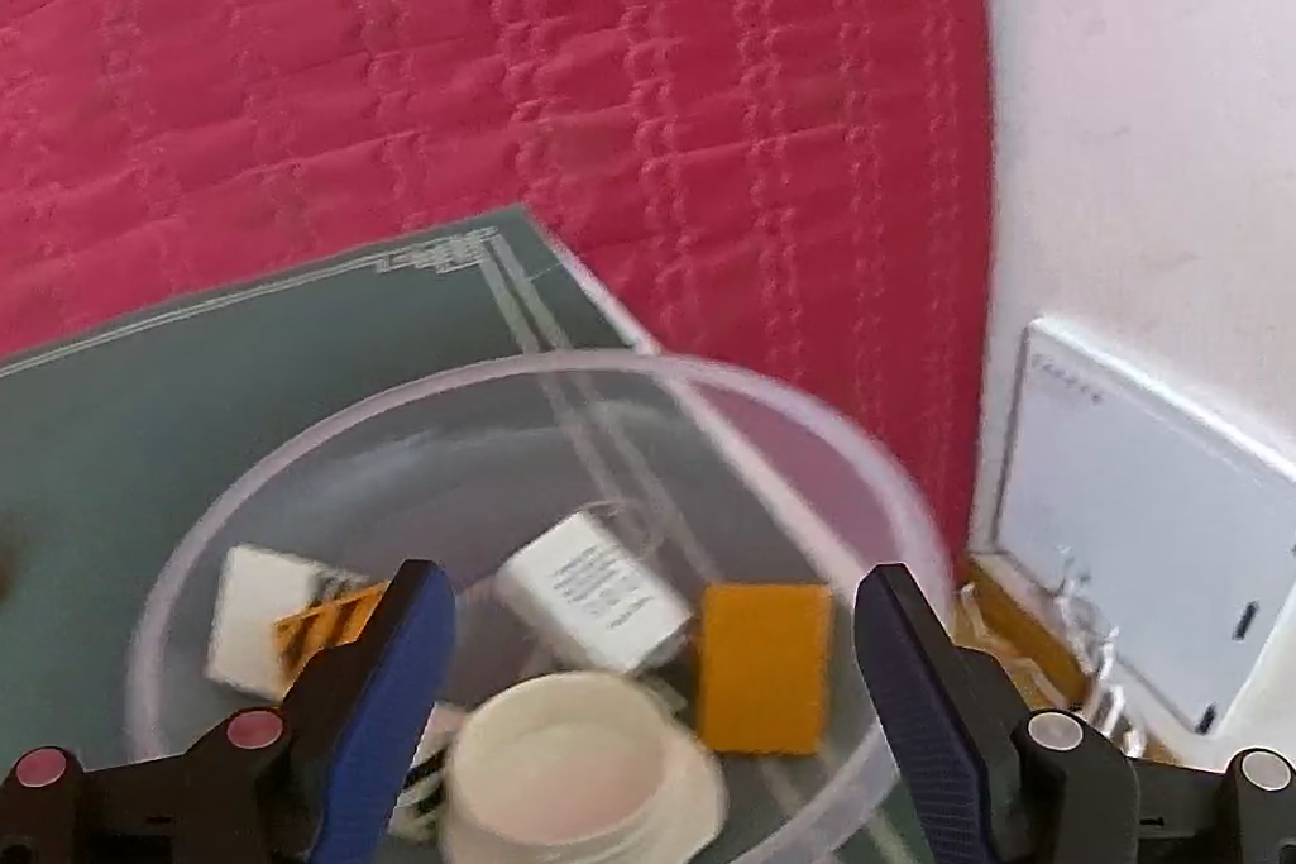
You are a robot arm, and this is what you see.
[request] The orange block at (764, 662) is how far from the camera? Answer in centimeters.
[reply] That's 18.2 centimeters.
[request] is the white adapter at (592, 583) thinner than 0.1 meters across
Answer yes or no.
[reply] yes
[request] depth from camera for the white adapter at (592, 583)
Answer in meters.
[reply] Around 0.195 meters.
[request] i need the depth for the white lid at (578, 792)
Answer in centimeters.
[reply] Approximately 15.0 centimeters.
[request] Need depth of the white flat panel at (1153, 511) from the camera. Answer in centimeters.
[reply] Estimated at 66.8 centimeters.
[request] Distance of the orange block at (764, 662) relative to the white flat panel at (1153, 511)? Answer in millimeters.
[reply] Roughly 693 millimeters.
